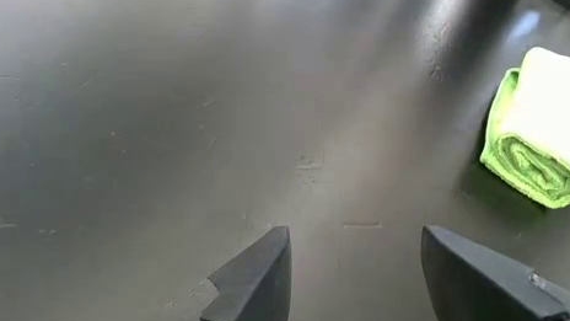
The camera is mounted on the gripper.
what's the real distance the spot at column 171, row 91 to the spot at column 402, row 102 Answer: The spot at column 171, row 91 and the spot at column 402, row 102 are 156 millimetres apart.
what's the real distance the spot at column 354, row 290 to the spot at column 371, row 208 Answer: The spot at column 354, row 290 and the spot at column 371, row 208 are 50 millimetres apart.
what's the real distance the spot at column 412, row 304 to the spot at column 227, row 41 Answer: The spot at column 412, row 304 and the spot at column 227, row 41 are 199 millimetres apart.
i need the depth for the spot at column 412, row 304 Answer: The distance between the lens and the spot at column 412, row 304 is 176 millimetres.
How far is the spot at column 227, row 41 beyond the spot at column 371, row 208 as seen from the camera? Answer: Depth-wise, the spot at column 227, row 41 exceeds the spot at column 371, row 208 by 64 millimetres.
